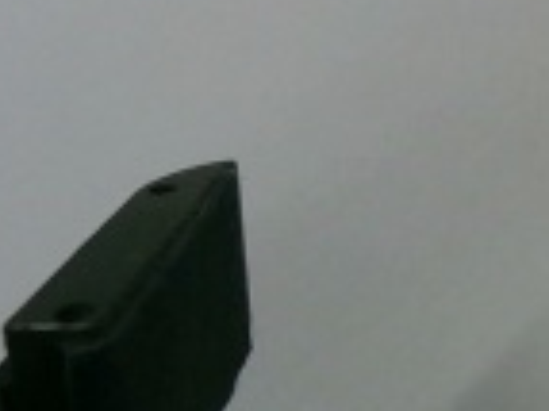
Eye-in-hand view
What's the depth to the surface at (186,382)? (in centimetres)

8.6 cm

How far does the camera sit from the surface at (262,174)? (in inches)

7.2 in

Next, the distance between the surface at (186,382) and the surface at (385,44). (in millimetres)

127 mm

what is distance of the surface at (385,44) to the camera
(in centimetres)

19.5 cm

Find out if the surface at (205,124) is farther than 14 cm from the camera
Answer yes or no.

Yes

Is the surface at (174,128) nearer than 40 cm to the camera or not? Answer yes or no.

Yes

